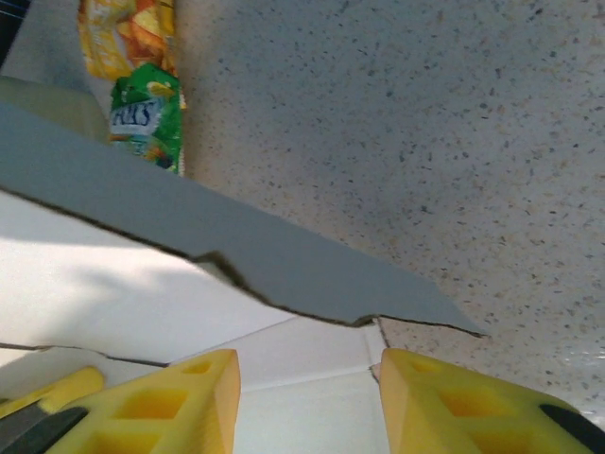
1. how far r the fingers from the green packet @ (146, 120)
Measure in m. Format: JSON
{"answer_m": 0.268}
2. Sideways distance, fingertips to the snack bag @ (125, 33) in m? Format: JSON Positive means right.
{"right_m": -0.146}
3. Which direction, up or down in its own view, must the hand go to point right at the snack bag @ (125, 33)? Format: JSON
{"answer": "up"}
